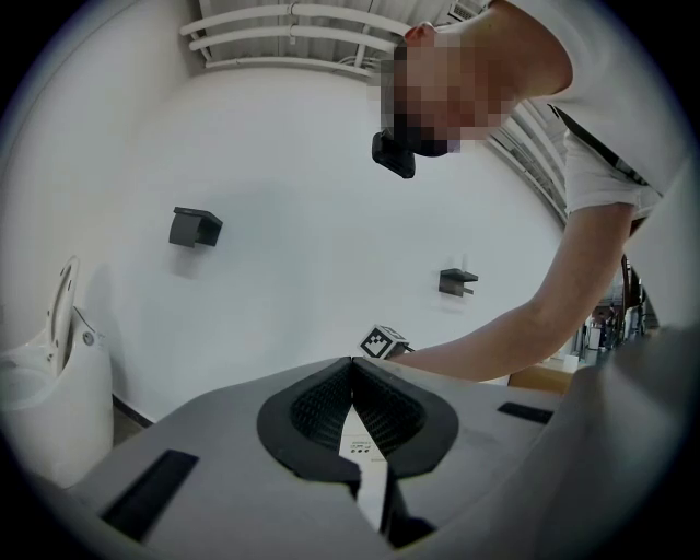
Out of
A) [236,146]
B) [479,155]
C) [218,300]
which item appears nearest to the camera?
[218,300]

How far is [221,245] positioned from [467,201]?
145.4cm

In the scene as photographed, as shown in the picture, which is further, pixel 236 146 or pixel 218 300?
pixel 236 146

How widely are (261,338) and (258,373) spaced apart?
0.505 feet

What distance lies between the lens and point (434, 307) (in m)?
0.78

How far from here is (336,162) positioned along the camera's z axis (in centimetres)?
74.2

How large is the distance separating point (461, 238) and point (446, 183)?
393 mm

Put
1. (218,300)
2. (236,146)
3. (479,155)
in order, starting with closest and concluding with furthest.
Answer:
(218,300), (236,146), (479,155)

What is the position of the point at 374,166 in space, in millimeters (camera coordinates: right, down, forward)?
(133, -611, 788)

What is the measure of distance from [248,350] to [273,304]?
0.727 feet

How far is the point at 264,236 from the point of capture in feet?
2.08

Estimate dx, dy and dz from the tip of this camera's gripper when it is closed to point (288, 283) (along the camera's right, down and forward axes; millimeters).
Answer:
(-257, -33, 528)

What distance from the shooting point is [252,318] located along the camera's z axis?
0.59 m

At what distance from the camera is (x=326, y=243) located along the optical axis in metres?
0.69

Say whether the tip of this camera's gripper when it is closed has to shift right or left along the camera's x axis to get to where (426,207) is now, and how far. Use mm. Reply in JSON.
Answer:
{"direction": "right", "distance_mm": 418}

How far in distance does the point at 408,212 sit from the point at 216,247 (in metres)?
0.93

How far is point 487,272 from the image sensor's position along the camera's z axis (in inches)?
35.53

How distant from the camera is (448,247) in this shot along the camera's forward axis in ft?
2.75

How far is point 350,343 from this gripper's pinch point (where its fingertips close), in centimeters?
59.9

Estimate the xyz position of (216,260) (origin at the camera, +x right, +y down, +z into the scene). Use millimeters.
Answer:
(-566, -76, 580)

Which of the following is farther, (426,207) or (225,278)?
(426,207)

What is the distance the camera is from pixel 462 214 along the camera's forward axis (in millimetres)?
898

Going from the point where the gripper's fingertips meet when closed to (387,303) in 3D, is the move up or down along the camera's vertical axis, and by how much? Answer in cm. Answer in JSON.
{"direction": "down", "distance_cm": 5.7}

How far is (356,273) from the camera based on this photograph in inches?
27.66

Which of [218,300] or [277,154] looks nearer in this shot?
[218,300]

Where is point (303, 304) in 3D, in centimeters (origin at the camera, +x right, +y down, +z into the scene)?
(-18.7, 10.4, 64.2)

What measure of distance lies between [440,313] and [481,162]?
148.2cm
